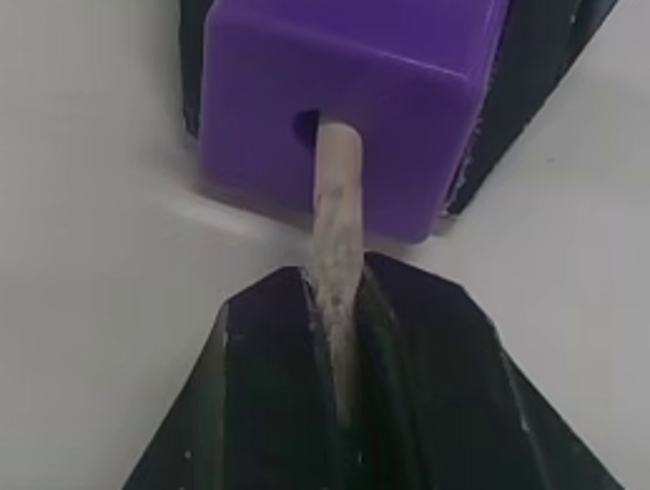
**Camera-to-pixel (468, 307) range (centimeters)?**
8.4

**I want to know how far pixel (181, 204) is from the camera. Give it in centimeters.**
11.3

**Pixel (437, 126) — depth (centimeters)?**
9.8

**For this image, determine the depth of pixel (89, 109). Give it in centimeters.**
11.7

